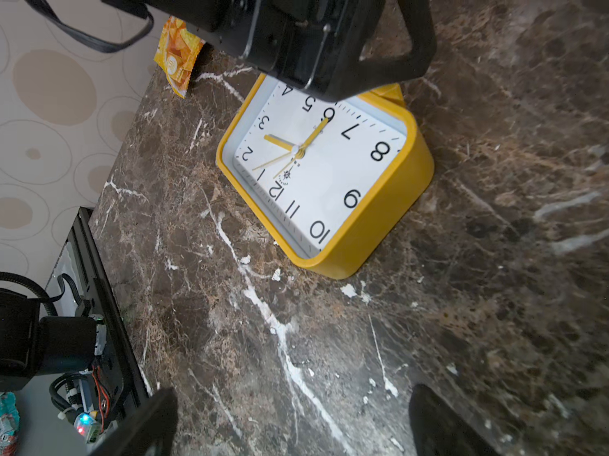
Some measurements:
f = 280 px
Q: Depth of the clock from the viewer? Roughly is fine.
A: 20 centimeters
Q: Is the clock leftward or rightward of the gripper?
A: Right
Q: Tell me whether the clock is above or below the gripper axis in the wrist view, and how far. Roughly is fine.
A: Up: 4 centimeters
